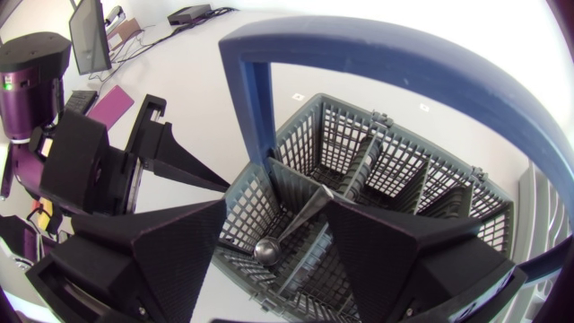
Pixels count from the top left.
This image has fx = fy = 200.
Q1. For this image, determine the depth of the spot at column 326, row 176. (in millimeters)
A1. 238 mm

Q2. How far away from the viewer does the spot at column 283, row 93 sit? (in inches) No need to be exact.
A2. 14 in

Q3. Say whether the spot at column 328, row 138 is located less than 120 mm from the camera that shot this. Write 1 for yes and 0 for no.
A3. 0

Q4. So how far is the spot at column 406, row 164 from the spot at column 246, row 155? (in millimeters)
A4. 205 mm

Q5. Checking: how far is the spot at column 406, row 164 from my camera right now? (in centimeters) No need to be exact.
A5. 15 cm

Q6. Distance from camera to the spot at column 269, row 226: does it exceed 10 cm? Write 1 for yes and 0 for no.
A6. 1

